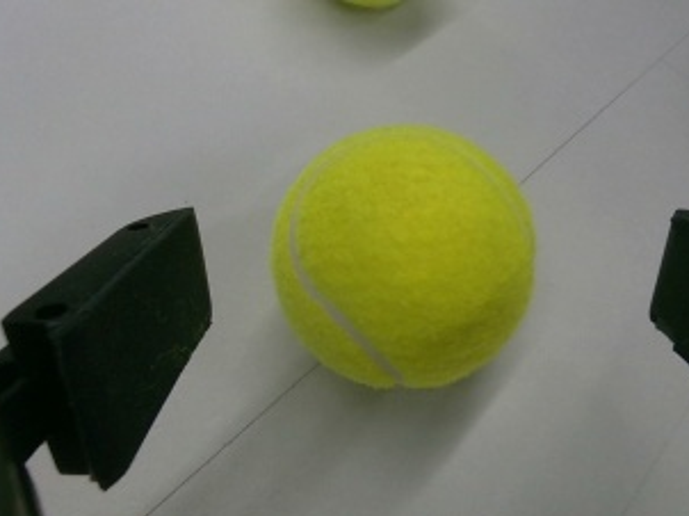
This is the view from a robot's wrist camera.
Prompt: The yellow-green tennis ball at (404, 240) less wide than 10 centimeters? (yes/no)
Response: Yes

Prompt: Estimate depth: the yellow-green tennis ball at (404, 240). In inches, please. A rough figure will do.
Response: About 4 inches

